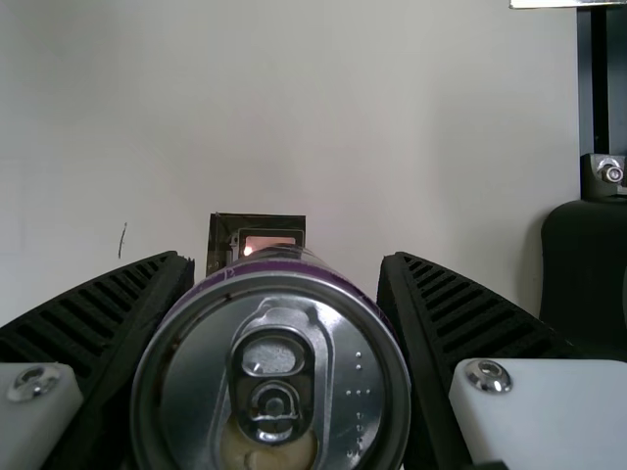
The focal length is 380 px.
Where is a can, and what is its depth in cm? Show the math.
Location: (272, 367)
Endpoints: (142, 357), (402, 357)
Apparent size = 402 - 142 = 260 px
True size ≈ 5.5 cm
Depth = focal length × true size / apparent size = 380 × 5.5 / 260 = 8.0 cm
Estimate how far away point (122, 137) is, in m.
0.239
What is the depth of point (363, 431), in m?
0.080
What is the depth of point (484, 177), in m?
0.227
